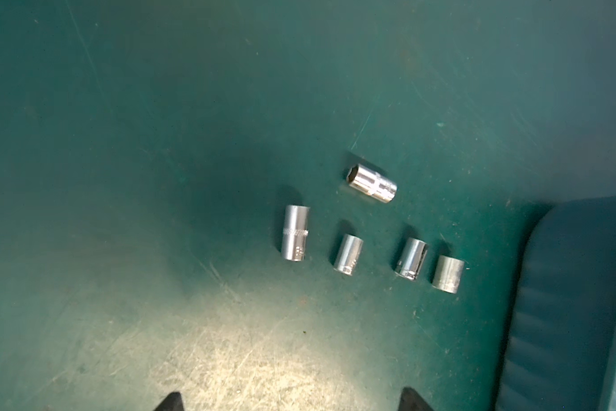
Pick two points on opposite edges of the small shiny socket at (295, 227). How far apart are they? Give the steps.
Physical span ≈ 2.5 cm
Endpoints: (293, 260), (297, 205)
Apparent span = sqrt((297 - 293)^2 + (260 - 205)^2) = 55 px
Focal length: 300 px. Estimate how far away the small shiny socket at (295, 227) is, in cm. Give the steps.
Distance from the camera = focal length * physical span / apparent span = 300 * 2.5 / 55 = 13.6 cm
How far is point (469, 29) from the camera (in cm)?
17.3
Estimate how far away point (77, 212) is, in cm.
12.9
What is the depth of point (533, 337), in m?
0.18
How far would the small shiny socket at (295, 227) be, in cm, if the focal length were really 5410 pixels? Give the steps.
Distance from the camera = focal length * physical span / apparent span = 5410 * 2.5 / 55 = 245.9 cm
